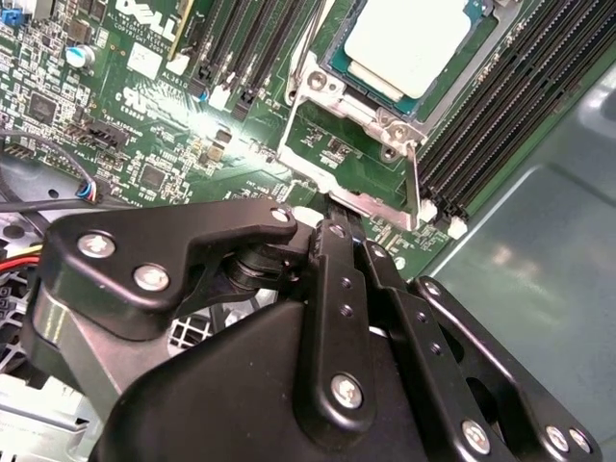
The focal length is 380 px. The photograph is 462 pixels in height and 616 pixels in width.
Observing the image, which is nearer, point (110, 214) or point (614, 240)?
point (110, 214)

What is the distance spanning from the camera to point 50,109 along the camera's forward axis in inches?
7.16

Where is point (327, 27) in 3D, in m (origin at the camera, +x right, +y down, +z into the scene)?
(0.009, -0.088, 0.165)

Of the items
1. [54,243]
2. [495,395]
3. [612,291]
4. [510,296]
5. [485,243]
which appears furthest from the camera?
[485,243]

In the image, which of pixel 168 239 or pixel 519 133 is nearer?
pixel 168 239

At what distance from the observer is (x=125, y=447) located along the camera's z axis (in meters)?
0.047

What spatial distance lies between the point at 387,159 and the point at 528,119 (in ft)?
0.231

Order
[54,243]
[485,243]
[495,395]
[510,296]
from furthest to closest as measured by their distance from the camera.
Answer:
[485,243], [510,296], [495,395], [54,243]

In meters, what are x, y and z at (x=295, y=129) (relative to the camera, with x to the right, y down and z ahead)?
(-0.005, -0.049, 0.189)

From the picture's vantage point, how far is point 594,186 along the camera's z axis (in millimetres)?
157

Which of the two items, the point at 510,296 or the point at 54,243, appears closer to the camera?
the point at 54,243

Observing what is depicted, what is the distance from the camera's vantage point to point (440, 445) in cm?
6.5

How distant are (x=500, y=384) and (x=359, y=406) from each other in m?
0.053

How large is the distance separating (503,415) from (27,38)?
0.227m

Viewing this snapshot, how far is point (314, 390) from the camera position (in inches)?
2.37

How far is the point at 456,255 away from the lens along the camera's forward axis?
217 mm

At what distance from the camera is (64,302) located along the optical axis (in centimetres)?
6.6

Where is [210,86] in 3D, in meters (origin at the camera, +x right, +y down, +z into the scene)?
(-0.042, -0.062, 0.165)

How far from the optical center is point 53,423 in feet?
0.580

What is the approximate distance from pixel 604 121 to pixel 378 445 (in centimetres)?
18.1

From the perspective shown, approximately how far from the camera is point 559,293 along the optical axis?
0.490ft

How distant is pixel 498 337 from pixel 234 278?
0.408ft

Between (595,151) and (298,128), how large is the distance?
133mm
